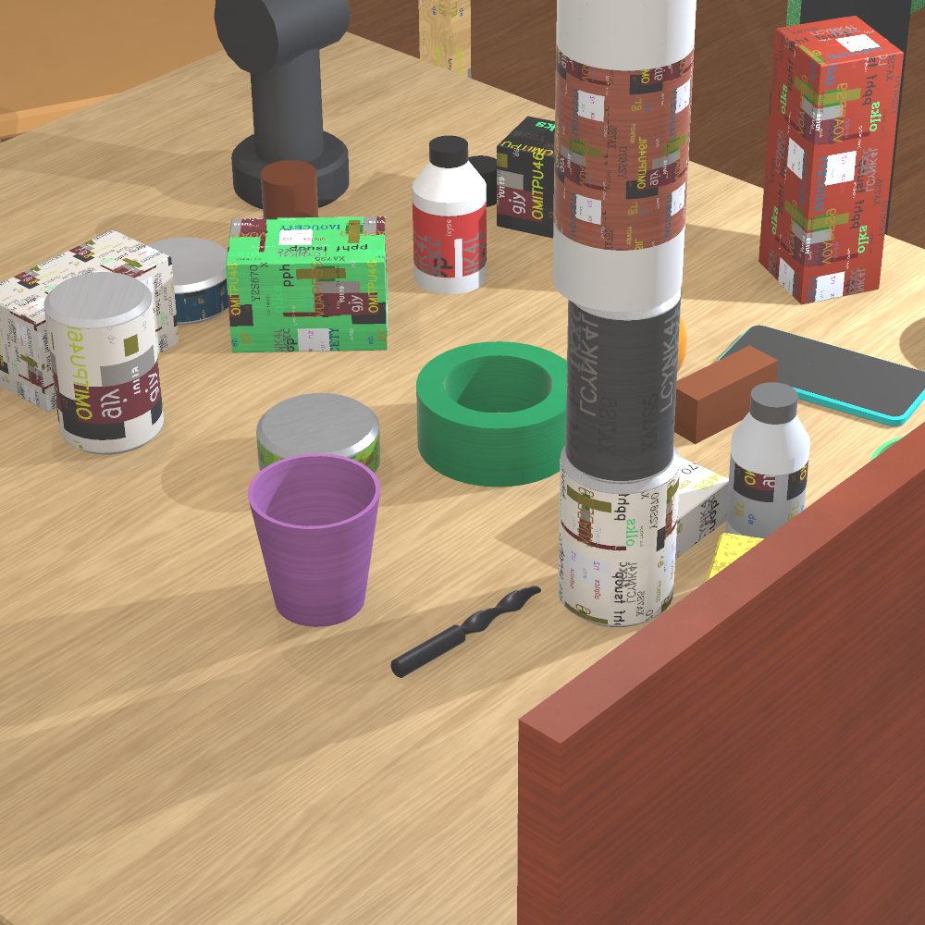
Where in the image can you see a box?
(829,157)

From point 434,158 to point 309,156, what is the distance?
19.2 centimetres

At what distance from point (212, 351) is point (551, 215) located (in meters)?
0.314

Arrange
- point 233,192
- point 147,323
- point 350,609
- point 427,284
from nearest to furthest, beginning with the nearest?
1. point 350,609
2. point 147,323
3. point 427,284
4. point 233,192

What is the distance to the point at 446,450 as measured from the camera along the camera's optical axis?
5.242ft

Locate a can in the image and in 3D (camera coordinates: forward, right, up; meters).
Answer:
[622, 390], at (1.365, 0.094, 0.042)

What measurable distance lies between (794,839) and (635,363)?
41.0 cm

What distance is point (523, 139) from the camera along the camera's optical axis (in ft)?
6.165

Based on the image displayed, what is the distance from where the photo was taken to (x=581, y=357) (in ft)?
4.482

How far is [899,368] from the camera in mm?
1707

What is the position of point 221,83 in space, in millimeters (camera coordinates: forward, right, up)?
(2148, -223, 350)

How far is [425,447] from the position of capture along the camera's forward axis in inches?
63.67

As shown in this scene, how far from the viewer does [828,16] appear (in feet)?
9.480

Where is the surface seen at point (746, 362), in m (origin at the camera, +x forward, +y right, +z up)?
(1.663, 0.203, 0.072)

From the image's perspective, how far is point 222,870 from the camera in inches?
50.79

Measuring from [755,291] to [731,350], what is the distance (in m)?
0.106

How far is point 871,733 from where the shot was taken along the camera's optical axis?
1.033 meters

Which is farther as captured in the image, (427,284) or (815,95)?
(427,284)

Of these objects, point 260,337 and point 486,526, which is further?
point 260,337
